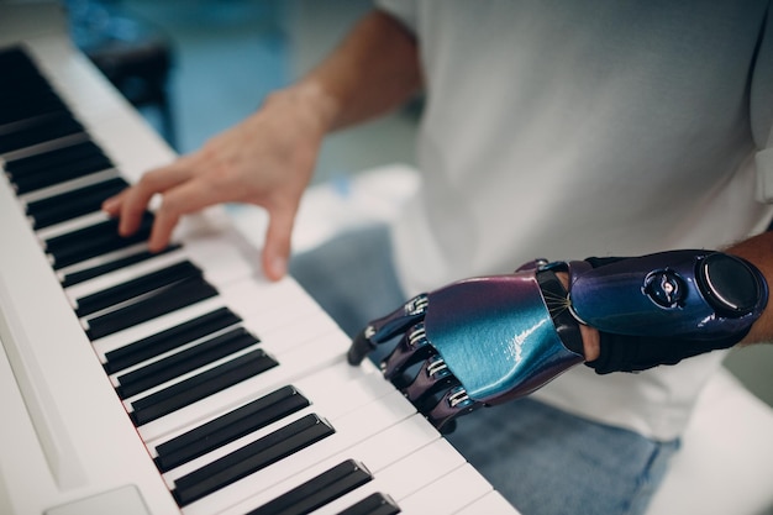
Question: The white piano key at (311, 389) — depth in millimeters? Number only.
Answer: 515

Question: Find the distance between the white piano key at (311, 389) and the prosthetic hand at (548, 318). Report lengths in millimeters. Number only.
Answer: 148

Question: Tell me how long the white piano key at (311, 389) is, end to end. Report lengths in millimeters. Number only.
Answer: 145

